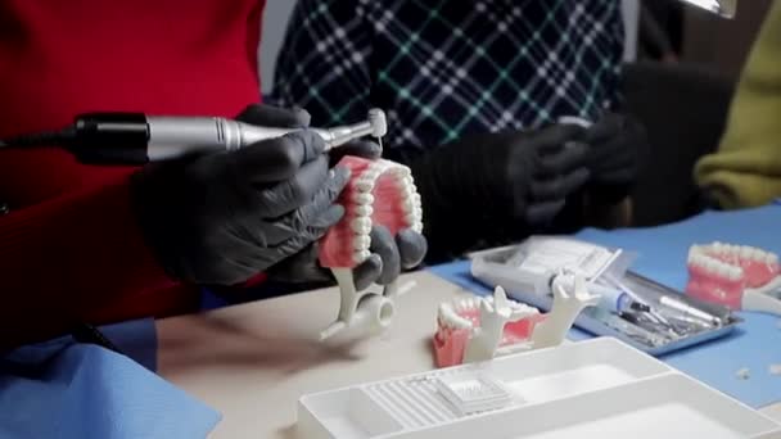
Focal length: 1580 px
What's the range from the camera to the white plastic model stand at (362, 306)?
The camera is 93.6 cm from the white plastic model stand at (362, 306).

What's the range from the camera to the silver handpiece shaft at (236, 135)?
The camera is 84.7 cm from the silver handpiece shaft at (236, 135).

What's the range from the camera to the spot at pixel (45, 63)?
The camera is 102.1 cm from the spot at pixel (45, 63).

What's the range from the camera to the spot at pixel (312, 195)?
The camera is 84.9 cm from the spot at pixel (312, 195).

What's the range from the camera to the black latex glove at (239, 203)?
The camera is 82.9 cm from the black latex glove at (239, 203).

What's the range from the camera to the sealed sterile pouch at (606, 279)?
The camera is 100.7 cm from the sealed sterile pouch at (606, 279).

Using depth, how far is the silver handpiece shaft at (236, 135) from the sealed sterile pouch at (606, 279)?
My estimate is 28.5 cm.

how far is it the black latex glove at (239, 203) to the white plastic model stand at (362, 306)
I get 13.8 cm.

